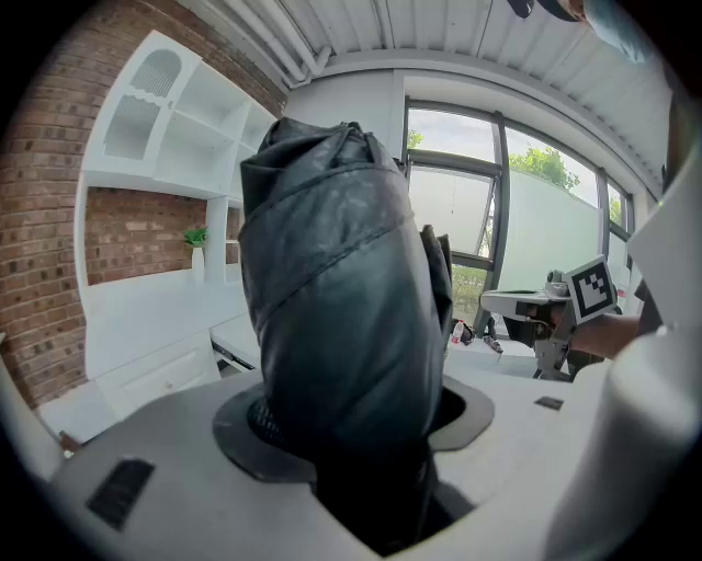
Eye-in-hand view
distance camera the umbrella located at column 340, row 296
54 mm.
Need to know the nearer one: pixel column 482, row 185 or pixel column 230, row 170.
Pixel column 230, row 170.
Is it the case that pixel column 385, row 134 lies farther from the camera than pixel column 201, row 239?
Yes.
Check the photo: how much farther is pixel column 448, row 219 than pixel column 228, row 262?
248 mm.
